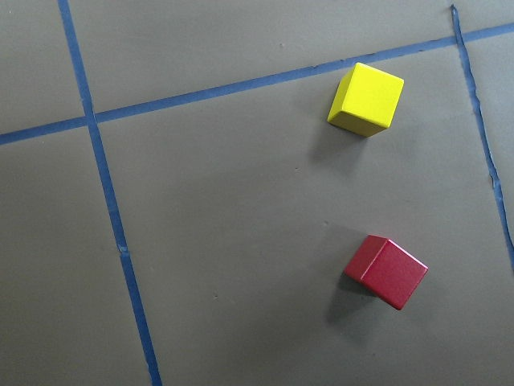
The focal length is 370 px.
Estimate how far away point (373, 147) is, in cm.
39.6
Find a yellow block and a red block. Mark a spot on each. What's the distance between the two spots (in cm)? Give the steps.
Yellow block: at (368, 92), depth ≈ 34.6 cm
Red block: at (382, 265), depth ≈ 34.4 cm
Difference across the image ≈ 16.0 cm
Depth difference = 34.6 − 34.4 = 0.2 cm
Straight-line distance = √(difference across the image² + depth difference²) = √(16.0² + 0.2²) = 16.0 cm
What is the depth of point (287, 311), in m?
0.38
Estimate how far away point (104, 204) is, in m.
0.37
